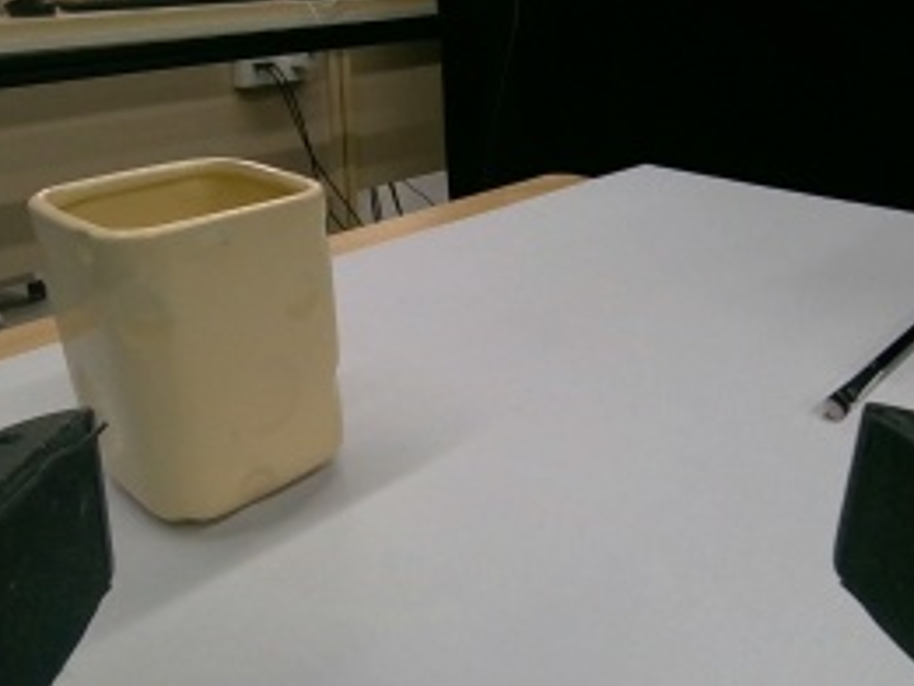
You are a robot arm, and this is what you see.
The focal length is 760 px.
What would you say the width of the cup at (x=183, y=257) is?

Around 0.098 meters across.

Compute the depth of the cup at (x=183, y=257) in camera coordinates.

Estimated at 0.223 meters.

